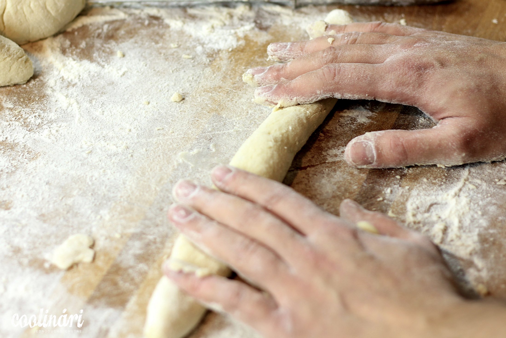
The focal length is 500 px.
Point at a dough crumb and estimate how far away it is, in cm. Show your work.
Pixel: (73, 251)
Opposite edges: (51, 262), (92, 242)
Size in pixels = √((92 - 51)² + (262 - 242)²) = 46 px
Actual size ≈ 2.6 cm
Distance = focal length × actual size / size in pixels = 500 × 2.6 / 46 = 28.3 cm
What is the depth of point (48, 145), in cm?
33.2
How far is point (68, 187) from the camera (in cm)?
31.1
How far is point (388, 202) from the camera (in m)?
0.299
